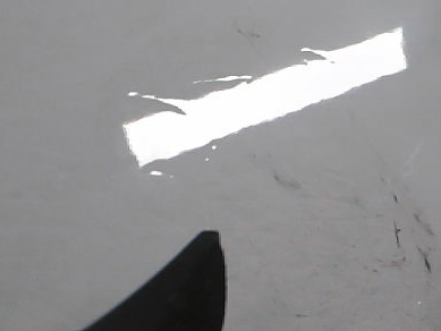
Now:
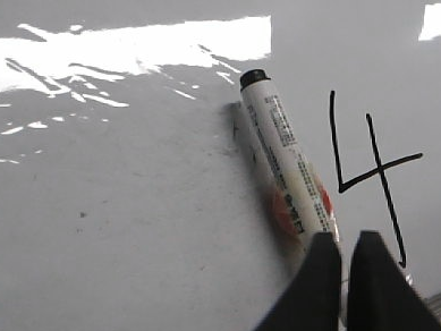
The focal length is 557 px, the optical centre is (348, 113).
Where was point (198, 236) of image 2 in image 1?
out of view
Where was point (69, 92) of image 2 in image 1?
hidden
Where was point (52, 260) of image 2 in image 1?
out of view
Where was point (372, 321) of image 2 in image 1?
on the gripper
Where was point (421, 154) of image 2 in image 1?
out of view
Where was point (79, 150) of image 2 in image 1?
[233, 299]
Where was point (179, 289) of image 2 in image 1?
out of view
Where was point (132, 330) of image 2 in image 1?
out of view
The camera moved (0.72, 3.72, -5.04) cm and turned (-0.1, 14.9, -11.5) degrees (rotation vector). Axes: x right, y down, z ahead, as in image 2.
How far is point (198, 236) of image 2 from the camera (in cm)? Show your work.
Same point in image 1: out of view, so can't triangulate
Estimated depth ≈ 25.0 cm
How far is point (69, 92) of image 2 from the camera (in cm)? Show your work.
Same point in image 1: hidden, so can't triangulate
Estimated depth ≈ 24.2 cm
